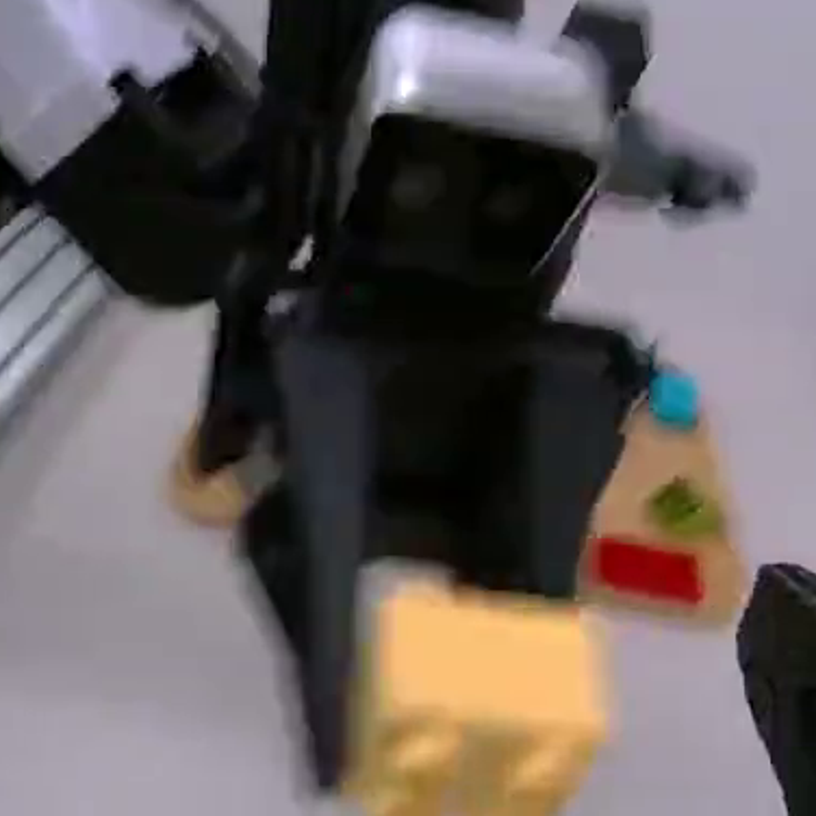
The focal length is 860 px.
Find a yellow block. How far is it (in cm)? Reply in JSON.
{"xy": [485, 697], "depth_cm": 11.5}
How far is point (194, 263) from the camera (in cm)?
26.8
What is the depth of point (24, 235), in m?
0.768
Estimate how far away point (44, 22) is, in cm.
25.3
